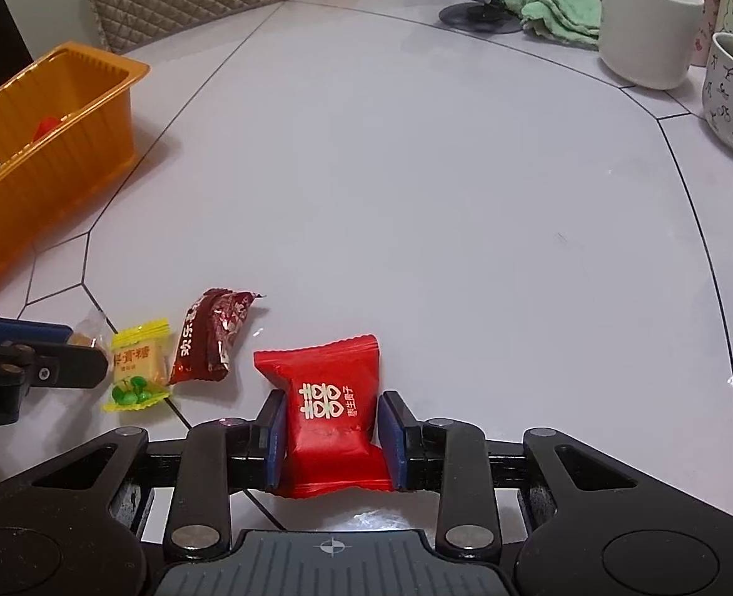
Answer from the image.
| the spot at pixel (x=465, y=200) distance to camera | 0.242 m. |
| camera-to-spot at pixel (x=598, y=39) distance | 0.310 m. |
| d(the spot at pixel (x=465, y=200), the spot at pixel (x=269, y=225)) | 0.106 m. |
